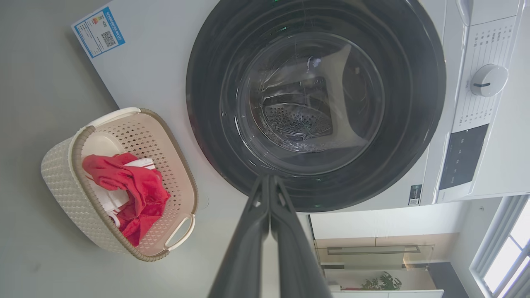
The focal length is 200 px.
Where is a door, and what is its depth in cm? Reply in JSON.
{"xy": [206, 103], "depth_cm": 38.4}
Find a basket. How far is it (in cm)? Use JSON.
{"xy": [62, 174], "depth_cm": 27.3}
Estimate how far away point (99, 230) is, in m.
0.298
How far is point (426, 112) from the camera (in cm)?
33.3
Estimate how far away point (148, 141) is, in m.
0.461
